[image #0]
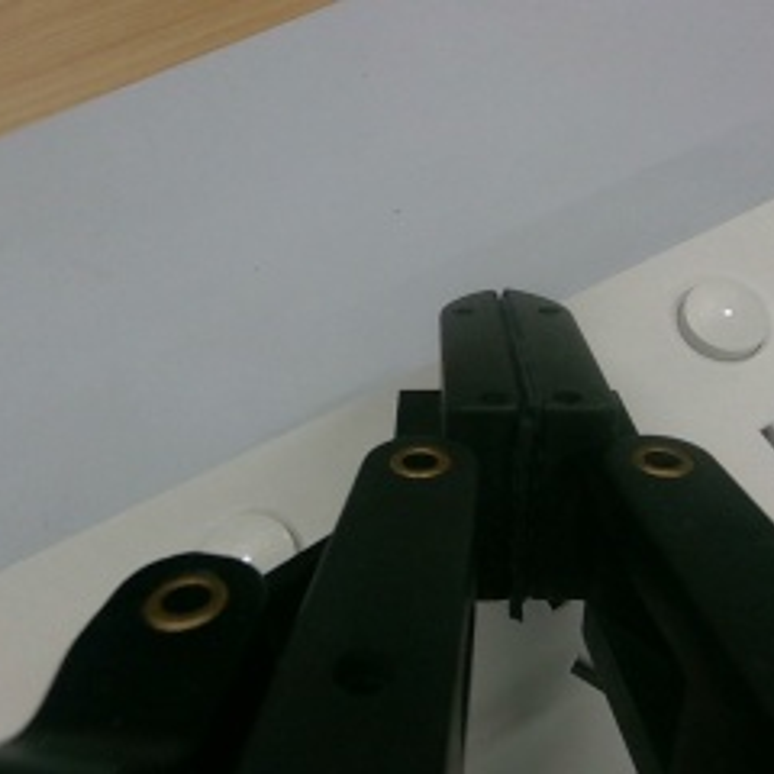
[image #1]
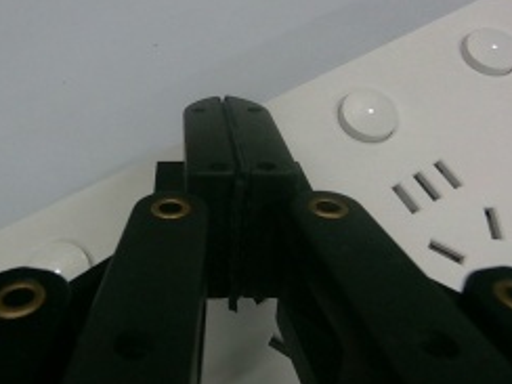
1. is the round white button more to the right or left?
Right
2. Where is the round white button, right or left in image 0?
Right
